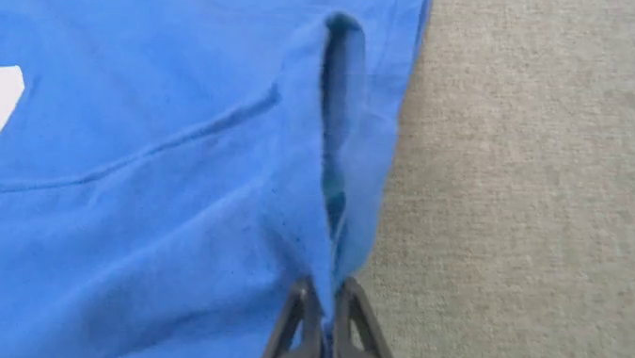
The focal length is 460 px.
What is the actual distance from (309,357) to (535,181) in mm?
140

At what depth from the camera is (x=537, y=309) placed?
0.158 m

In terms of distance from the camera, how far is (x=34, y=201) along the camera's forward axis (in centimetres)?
17.8

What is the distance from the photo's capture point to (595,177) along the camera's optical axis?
181 millimetres

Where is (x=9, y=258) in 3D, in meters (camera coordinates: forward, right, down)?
(0.167, -0.112, 0.029)

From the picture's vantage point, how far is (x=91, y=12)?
0.236 m

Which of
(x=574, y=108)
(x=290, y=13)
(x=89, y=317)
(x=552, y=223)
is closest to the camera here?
(x=89, y=317)

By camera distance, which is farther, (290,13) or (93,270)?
(290,13)

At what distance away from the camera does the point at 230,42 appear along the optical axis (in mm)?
210

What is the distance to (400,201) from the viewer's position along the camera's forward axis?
0.596 feet

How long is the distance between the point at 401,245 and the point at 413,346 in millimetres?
37

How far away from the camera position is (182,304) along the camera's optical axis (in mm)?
147

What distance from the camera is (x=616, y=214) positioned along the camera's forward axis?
0.173 m

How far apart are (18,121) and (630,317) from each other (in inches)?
10.06

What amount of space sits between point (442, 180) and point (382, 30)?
0.262 ft

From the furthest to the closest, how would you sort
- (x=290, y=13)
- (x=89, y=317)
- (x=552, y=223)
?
(x=290, y=13)
(x=552, y=223)
(x=89, y=317)

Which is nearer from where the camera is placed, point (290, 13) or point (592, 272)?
point (592, 272)

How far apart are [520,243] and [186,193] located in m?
0.126

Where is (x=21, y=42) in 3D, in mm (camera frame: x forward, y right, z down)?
(228, -141, -64)

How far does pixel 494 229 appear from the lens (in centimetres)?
17.3

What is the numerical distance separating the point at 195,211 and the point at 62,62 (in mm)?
108

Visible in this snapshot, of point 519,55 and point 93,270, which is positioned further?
point 519,55

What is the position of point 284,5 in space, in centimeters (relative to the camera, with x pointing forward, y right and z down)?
(23.0, -1.5, -8.2)
